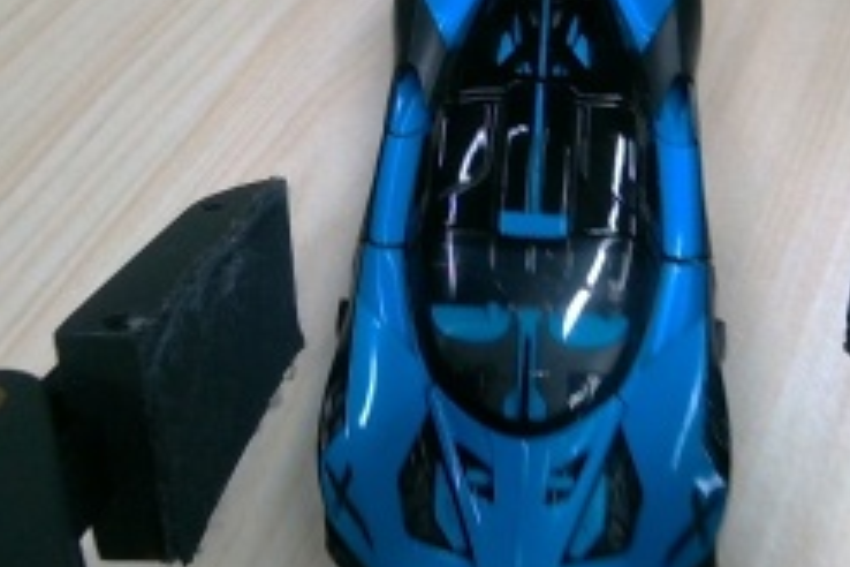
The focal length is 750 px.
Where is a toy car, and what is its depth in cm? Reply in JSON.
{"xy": [526, 444], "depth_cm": 12.0}
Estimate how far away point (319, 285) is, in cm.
15.9
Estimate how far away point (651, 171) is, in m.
0.141
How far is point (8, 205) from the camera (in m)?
0.170
